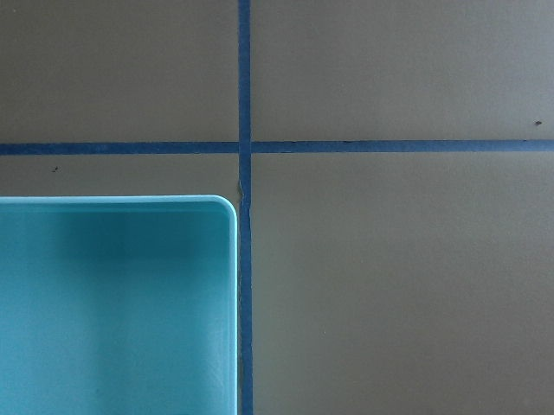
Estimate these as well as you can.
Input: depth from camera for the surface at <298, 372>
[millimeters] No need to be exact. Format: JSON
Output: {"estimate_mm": 350}
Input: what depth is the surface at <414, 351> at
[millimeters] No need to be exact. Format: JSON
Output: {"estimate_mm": 354}
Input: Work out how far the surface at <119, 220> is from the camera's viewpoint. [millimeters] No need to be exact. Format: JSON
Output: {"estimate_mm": 339}
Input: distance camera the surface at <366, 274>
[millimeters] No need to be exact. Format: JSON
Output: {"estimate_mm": 353}
